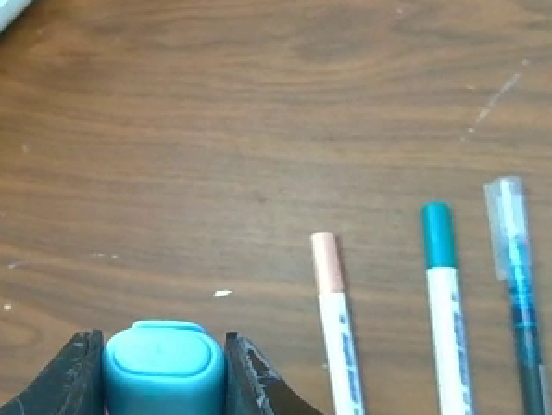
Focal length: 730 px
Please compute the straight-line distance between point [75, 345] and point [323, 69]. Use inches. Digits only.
11.1

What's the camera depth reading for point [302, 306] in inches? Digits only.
14.4

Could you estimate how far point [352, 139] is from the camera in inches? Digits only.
14.8

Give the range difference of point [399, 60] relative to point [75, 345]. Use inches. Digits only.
9.5

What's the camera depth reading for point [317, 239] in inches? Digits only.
14.2

